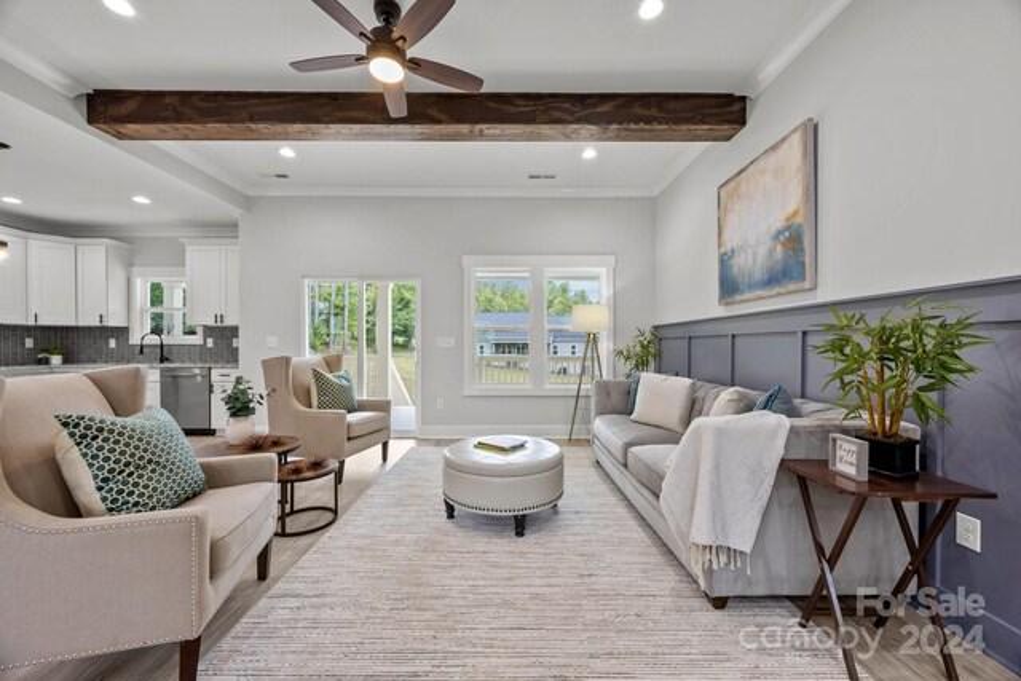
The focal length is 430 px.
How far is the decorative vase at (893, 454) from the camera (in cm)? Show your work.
Endpoints: (859, 437), (918, 474)
Actual size: about 25.4 cm
Apparent size = sqrt((918 - 859)^2 + (474 - 437)^2) = 70 px
Depth = focal length * actual size / apparent size = 430 * 25.4 / 70 = 156.0 cm
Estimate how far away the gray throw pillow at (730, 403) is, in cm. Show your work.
Endpoints: (713, 403), (757, 398)
Actual size: about 26.4 cm
Apparent size = sqrt((757 - 713)^2 + (403 - 398)^2) = 44 px
Depth = focal length * actual size / apparent size = 430 * 26.4 / 44 = 258.0 cm
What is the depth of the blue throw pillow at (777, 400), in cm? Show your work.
Endpoints: (755, 405), (801, 414)
Actual size: about 24.8 cm
Apparent size = sqrt((801 - 755)^2 + (414 - 405)^2) = 47 px
Depth = focal length * actual size / apparent size = 430 * 24.8 / 47 = 226.9 cm
